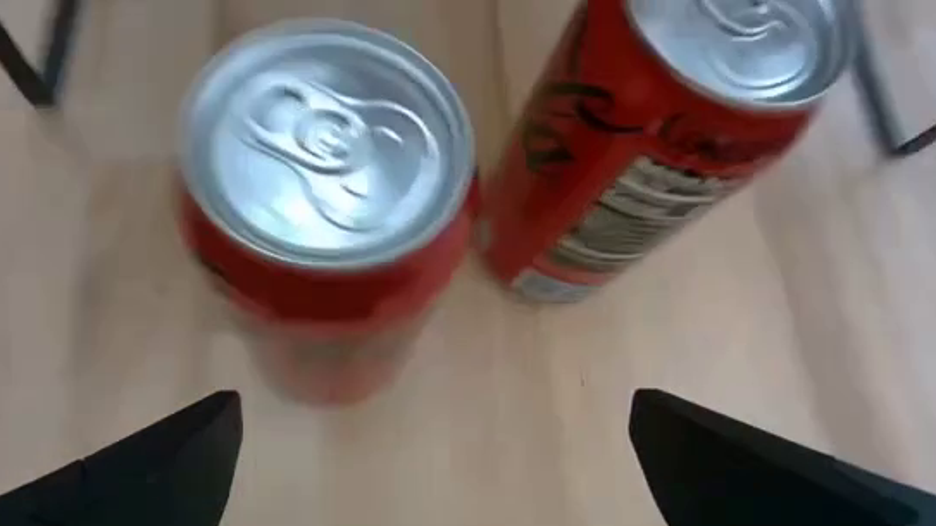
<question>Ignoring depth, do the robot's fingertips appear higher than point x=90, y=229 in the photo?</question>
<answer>No.</answer>
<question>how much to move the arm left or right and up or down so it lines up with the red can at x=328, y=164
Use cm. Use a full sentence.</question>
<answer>Pointing the fingers straight at the red can at x=328, y=164 calls for a shift of 2cm left and 4cm up.</answer>
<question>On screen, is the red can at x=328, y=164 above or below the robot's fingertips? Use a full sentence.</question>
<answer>In the picture, the red can at x=328, y=164 is above the robot's fingertips.</answer>
